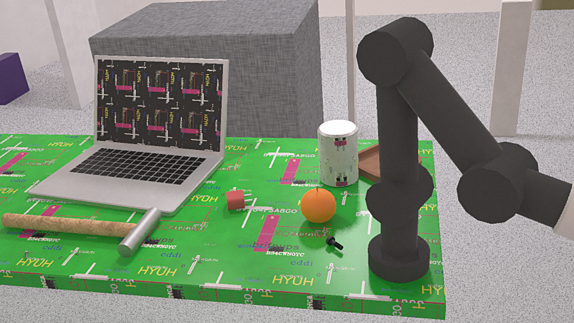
Report the point-to-point distance between the charger at (236, 199) and pixel (141, 131). Answer: Around 0.358 meters.
Distance from camera to the hammer at (90, 227): does it exceed 0.5 meters? Answer: yes
Please compare pixel (318, 177) and pixel (294, 8) and say which is nearer to the camera. Answer: Pretty sure it's pixel (318, 177).
Report the depth value at the laptop at (148, 135). Answer: Approximately 1.219 meters.
Could you estimate how far the charger at (236, 199) is from the camera? Answer: About 0.987 meters.
Depth estimate for pixel (419, 226), please. Answer: I'd say 0.909 meters.
Does pixel (141, 131) or the can at (338, 153) sit farther from the camera? Answer: The more distant is pixel (141, 131).
